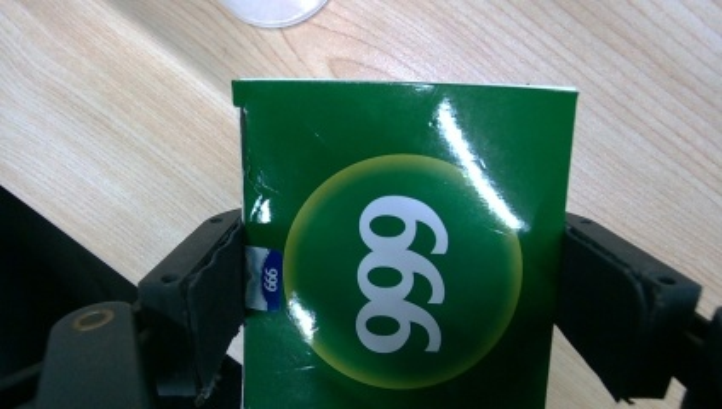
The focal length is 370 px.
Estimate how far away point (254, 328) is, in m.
0.09
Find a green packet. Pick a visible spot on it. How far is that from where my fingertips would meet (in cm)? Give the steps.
Where the fingertips would meet: pixel (389, 225), depth: about 11.2 cm
Green packet: pixel (407, 174), depth: about 7.9 cm
Ahead = object depth - fingertip depth = 7.9 - 11.2 = -3.3 cm
Right of the fingertips: about 0.1 cm
Down from the fingertips: about -1.3 cm
Distance = sqrt(ahead^2 + right^2 + down^2) = sqrt((-3.3)^2 + 0.1^2 + (-1.3)^2) = 3.5 cm
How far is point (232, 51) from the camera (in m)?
0.15
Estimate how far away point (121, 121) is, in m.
0.16
